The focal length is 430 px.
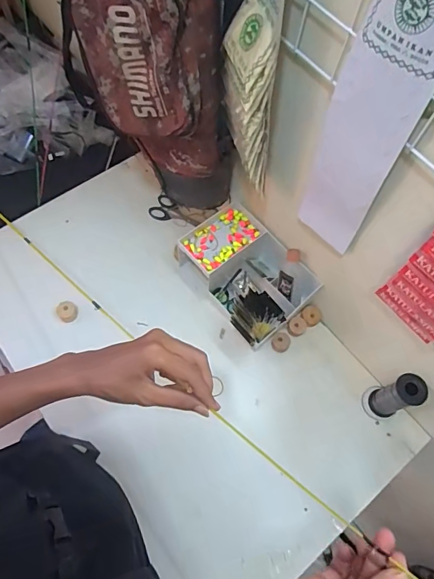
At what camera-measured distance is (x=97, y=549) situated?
1.531ft

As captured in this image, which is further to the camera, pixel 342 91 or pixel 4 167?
pixel 4 167

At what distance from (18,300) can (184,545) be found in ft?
1.70

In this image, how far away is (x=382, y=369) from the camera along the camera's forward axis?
74.8 centimetres

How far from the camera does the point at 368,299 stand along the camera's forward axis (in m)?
0.68

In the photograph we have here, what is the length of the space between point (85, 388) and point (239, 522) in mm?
407

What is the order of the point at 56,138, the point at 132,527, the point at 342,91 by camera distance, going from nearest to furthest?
the point at 342,91 < the point at 132,527 < the point at 56,138

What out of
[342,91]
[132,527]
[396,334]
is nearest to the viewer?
[342,91]

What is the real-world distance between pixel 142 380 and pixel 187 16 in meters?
0.40

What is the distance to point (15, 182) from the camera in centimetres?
87.3

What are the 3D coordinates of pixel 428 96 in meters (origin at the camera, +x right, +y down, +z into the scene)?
(0.191, -0.174, 0.385)

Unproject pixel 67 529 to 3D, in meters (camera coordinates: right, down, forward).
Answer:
(-0.157, 0.250, 0.448)

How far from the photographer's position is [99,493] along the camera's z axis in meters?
0.53

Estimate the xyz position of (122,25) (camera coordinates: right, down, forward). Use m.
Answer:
(-0.109, -0.305, 0.495)

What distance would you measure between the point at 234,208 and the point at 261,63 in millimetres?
350

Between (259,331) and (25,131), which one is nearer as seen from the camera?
(259,331)

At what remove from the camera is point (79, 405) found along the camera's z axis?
29.27 inches

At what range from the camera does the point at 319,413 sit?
0.73 metres

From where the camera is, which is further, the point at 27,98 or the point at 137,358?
the point at 27,98

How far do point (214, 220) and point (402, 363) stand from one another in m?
0.41

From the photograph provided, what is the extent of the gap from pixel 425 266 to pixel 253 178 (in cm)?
26.6

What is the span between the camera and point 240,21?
494mm

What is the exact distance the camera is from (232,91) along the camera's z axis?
0.54 m
